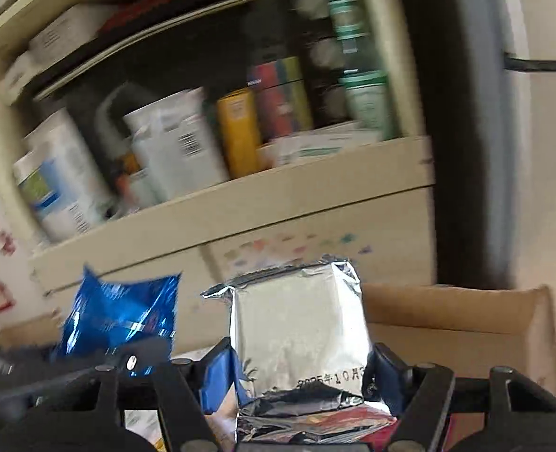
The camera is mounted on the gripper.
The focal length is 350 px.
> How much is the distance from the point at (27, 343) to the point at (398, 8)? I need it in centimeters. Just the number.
158.8
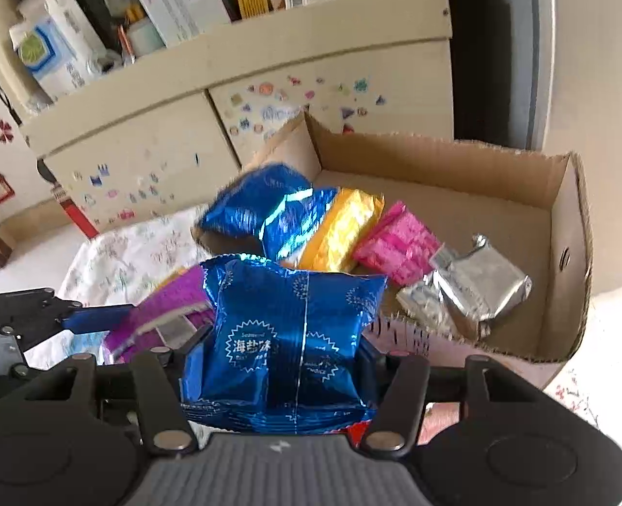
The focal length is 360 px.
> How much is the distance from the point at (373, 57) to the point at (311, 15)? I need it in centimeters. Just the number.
7.8
